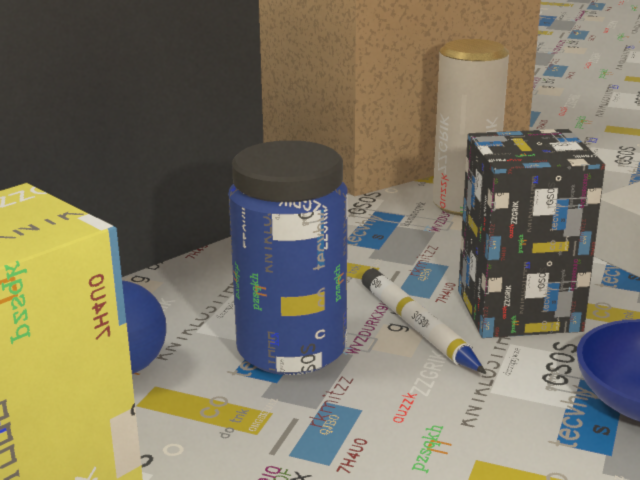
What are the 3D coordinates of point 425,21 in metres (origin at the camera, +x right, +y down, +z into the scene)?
(0.087, -0.180, 0.808)

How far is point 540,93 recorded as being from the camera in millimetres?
1097

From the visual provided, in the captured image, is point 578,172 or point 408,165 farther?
point 408,165

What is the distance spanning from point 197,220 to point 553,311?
0.27 m

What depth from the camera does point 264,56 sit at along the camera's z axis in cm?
90.7

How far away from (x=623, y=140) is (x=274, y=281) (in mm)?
529

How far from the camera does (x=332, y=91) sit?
823 millimetres

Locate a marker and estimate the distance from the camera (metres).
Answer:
[422, 320], 0.619 metres

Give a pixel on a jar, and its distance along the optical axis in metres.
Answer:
(289, 255), 0.546 metres

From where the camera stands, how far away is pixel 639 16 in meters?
1.44

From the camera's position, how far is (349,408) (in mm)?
556

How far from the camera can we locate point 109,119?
65.4 centimetres

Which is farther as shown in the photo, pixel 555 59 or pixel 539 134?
pixel 555 59

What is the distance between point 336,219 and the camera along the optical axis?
1.810 ft

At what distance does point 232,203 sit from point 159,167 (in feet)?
0.52

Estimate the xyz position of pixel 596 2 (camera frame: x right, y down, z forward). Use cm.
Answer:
(43.1, -37.0, 152.8)

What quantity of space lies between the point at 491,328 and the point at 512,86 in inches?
13.36

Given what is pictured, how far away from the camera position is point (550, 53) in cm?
125.3

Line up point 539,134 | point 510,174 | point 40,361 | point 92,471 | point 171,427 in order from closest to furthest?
1. point 40,361
2. point 92,471
3. point 171,427
4. point 510,174
5. point 539,134
